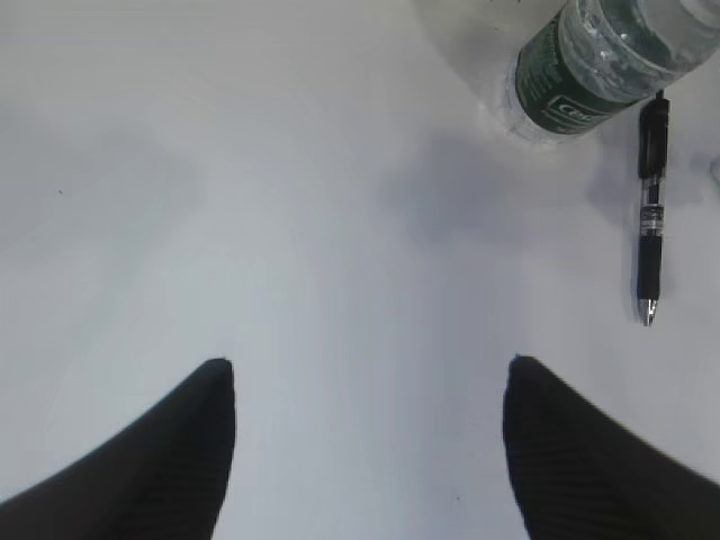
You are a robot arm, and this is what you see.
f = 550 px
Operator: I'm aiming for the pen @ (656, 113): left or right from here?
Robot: Right, that's it.
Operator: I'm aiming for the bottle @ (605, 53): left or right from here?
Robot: Right, that's it.
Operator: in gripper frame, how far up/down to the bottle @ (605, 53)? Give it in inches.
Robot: Shift 2.6 in up.
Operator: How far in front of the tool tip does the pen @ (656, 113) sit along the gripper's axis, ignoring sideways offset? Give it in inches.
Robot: It's 9.8 in.
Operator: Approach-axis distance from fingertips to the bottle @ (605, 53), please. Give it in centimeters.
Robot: The bottle @ (605, 53): 15.2 cm.
